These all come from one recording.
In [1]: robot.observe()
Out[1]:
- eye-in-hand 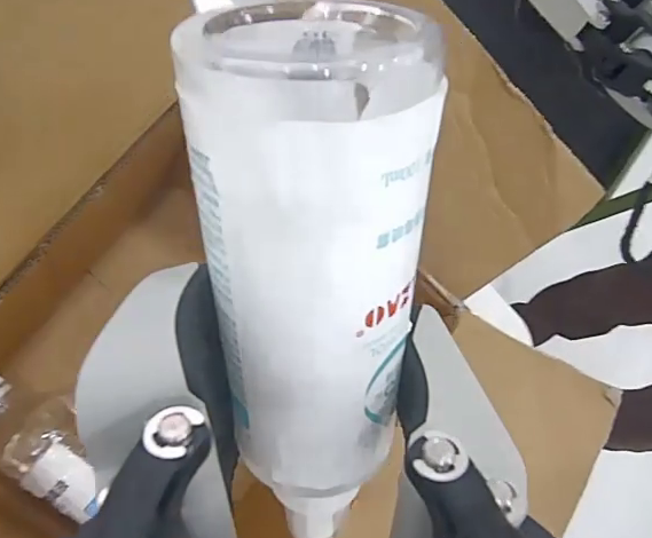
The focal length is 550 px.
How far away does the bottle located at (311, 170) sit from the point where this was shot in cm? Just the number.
8.1
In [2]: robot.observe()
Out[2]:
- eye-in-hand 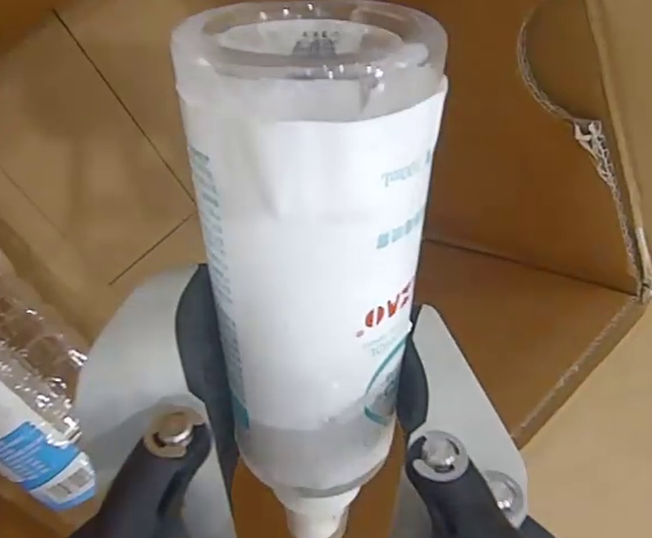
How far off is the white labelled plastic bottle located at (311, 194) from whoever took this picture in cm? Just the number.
8.4
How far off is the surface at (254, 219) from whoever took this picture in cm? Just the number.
8.8
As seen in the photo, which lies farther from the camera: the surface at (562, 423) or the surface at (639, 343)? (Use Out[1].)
surface at (639, 343)
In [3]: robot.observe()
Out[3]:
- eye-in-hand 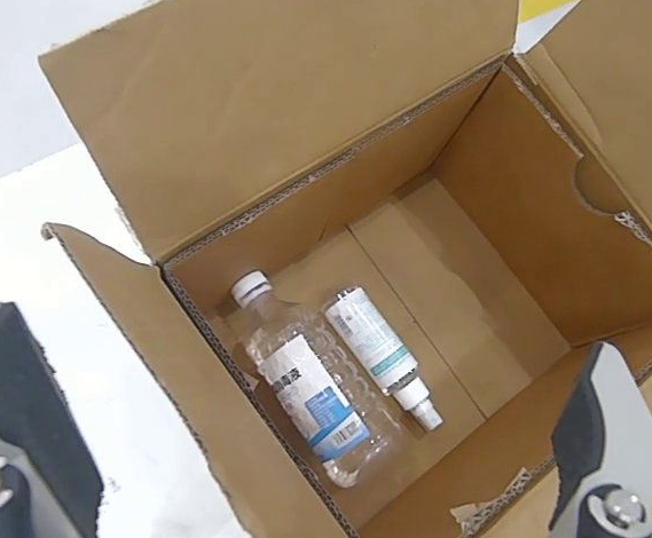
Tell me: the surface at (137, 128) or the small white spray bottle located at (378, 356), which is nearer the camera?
surface at (137, 128)
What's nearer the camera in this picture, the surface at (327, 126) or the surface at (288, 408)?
surface at (327, 126)
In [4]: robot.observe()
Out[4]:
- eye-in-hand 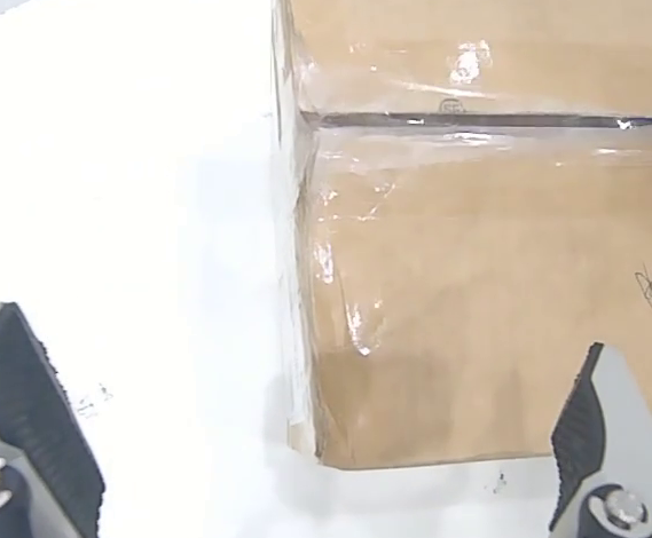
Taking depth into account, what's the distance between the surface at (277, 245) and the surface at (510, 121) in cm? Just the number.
18.8
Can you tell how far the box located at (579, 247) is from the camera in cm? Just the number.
20.8
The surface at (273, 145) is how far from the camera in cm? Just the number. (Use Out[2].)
8.0
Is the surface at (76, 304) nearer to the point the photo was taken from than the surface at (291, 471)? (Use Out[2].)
no
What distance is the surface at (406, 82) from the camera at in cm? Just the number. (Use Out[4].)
21.8
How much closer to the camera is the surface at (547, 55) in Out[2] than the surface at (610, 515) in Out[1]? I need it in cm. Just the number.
122.0
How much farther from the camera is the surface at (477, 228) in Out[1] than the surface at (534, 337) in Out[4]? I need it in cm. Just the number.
17.0
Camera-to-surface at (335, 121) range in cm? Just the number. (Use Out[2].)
7.8
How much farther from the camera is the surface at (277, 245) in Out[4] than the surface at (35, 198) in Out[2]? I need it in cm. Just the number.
11.6
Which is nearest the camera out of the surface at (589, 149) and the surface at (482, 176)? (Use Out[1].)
surface at (482, 176)
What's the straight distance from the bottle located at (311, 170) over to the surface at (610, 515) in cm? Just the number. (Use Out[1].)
169.8
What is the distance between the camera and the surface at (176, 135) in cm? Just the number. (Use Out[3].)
28.6
